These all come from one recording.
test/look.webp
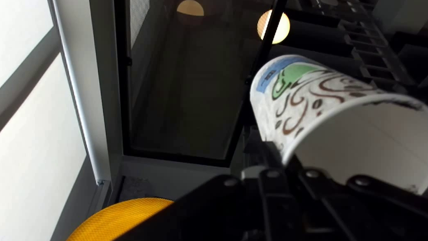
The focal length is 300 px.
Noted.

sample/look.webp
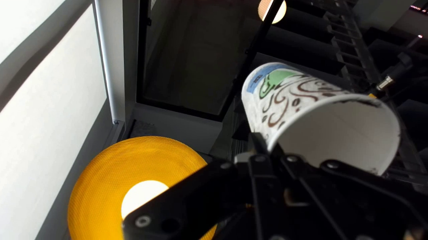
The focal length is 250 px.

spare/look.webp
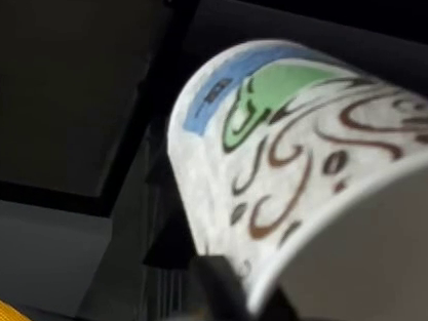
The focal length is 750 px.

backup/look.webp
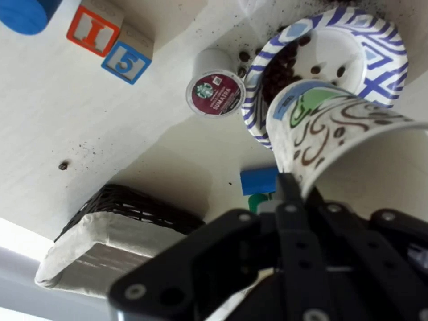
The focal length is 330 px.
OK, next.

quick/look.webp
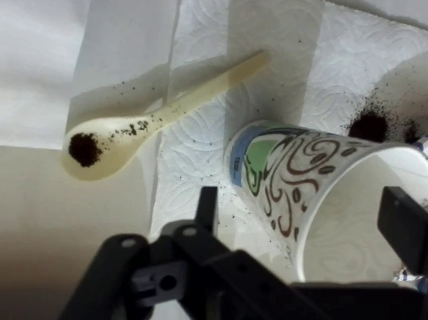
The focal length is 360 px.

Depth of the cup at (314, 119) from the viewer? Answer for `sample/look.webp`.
approx. 0.21 meters
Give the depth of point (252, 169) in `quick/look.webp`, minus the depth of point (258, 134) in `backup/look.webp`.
-0.09 meters
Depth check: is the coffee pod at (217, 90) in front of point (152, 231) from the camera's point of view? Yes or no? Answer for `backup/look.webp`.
yes
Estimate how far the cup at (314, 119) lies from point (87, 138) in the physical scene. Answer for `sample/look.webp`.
approx. 1.20 meters
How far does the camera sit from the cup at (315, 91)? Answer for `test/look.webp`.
approx. 0.15 meters
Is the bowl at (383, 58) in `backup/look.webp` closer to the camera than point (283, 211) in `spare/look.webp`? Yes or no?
no
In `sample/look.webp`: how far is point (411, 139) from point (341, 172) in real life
approx. 2.76 meters
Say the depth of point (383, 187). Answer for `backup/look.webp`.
approx. 0.20 meters
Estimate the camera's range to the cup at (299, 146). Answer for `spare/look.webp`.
approx. 0.16 meters
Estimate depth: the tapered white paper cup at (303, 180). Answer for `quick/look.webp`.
approx. 0.17 meters
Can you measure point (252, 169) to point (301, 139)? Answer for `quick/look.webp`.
approx. 0.03 meters
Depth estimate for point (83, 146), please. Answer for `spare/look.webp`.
approx. 1.70 meters
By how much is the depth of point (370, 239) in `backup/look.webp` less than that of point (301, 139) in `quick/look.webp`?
0.10 meters
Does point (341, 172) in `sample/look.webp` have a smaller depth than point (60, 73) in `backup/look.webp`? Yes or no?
yes
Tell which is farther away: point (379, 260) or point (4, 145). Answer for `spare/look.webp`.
point (4, 145)
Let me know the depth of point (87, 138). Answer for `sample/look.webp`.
approx. 1.18 meters
